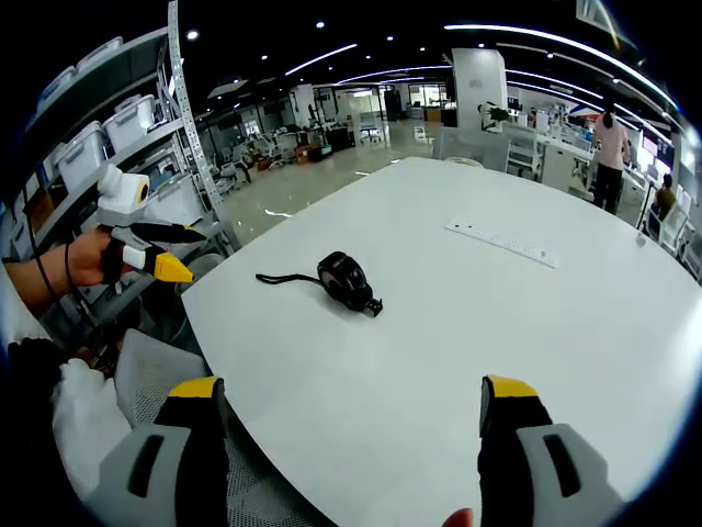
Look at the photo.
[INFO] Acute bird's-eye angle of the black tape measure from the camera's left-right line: 16°
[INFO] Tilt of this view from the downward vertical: 52°
